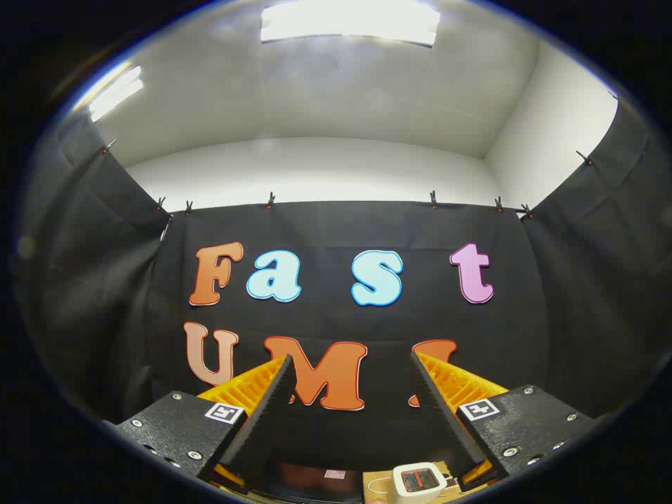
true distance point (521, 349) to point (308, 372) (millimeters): 774
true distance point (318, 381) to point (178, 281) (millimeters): 825
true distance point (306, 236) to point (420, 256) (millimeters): 450
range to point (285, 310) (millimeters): 766
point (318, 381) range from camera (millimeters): 614
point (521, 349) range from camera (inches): 22
